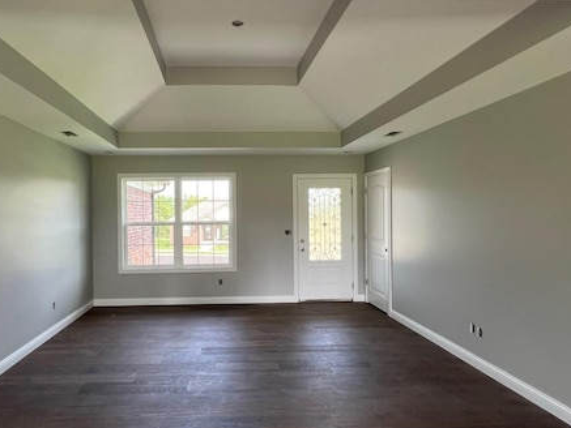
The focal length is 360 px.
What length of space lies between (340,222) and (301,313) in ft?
5.40

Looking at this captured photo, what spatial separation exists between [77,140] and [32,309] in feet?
6.70

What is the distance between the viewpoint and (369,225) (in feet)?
19.2

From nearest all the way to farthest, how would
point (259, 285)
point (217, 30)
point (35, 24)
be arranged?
point (35, 24), point (217, 30), point (259, 285)

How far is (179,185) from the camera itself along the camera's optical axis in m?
5.52

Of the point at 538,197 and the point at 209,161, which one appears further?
the point at 209,161

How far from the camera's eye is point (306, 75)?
3.90 metres

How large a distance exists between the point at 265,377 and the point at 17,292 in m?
2.57

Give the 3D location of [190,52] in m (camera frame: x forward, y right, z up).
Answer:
(3.65, -1.02, 1.69)

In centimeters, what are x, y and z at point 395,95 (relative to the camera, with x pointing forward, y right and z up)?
(376, 105, 117)

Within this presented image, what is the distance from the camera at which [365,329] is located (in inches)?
181

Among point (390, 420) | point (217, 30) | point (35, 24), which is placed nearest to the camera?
point (35, 24)

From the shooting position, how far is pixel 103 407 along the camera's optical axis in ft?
8.20

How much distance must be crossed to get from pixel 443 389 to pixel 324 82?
309 cm

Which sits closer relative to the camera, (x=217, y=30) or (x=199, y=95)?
(x=217, y=30)

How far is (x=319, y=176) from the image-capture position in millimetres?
5864

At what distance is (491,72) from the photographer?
8.71 ft

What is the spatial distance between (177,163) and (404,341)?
3.95 m

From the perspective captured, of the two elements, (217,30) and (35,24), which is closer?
(35,24)

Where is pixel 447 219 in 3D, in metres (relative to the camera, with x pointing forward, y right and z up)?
(3.98, 1.63, -0.06)

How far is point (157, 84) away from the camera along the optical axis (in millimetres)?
3884

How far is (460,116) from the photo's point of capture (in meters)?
3.75

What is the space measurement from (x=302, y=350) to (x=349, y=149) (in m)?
2.91
